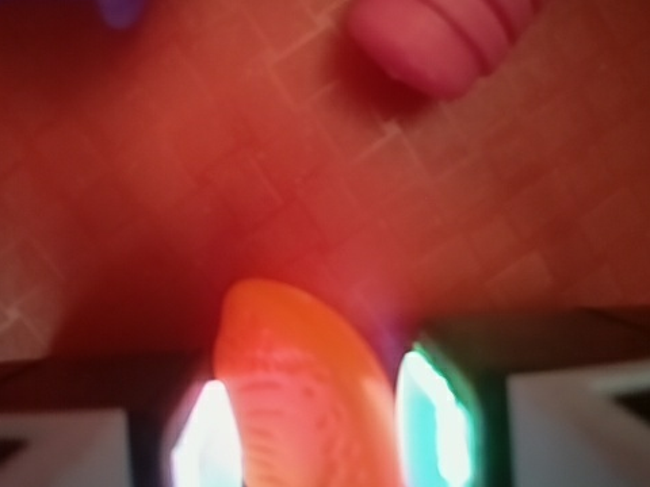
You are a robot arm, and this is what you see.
depth of the spot at pixel (x=171, y=344) (metres) ... 0.061
distance from camera to the spot at pixel (x=344, y=313) (metres) ... 0.062
camera range to the spot at pixel (x=639, y=144) (metres) ... 0.062
the spot at pixel (x=358, y=334) distance from lens (metres) ... 0.057
estimated depth of the spot at pixel (x=637, y=176) (metres) ... 0.062
the spot at pixel (x=587, y=129)–the spot at pixel (x=637, y=176) distance (metres) ... 0.011
measured depth of the spot at pixel (x=587, y=129) (metres) ... 0.061
